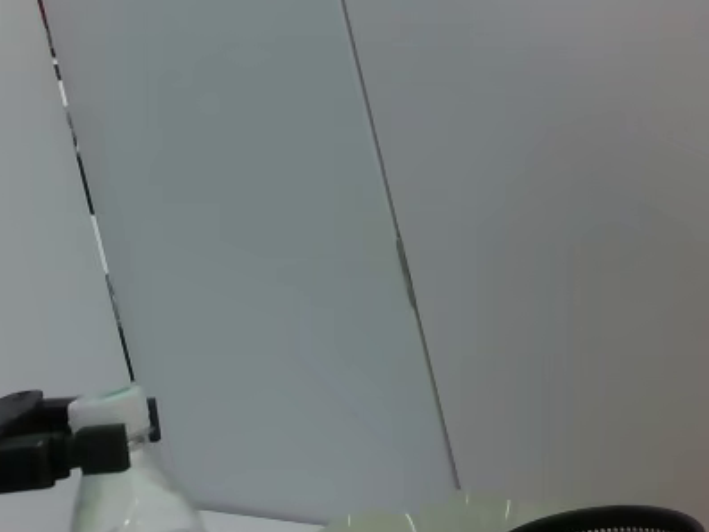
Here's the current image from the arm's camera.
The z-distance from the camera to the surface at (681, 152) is 22 in.
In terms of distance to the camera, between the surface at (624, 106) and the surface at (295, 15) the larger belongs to the surface at (295, 15).
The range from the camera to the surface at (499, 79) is 25 in.
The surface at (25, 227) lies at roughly 38 in from the camera.
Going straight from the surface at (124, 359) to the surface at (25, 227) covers 6 in.
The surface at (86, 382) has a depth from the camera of 39 in.
